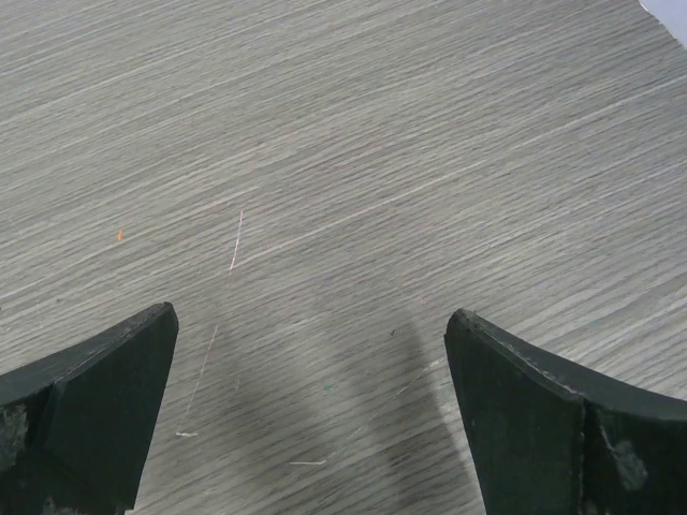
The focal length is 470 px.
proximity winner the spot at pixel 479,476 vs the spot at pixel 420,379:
the spot at pixel 479,476
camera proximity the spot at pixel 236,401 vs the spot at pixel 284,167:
the spot at pixel 236,401
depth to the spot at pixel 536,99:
23 cm
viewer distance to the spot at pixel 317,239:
20 cm
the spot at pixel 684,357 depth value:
18 cm
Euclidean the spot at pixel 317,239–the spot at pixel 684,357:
15 cm
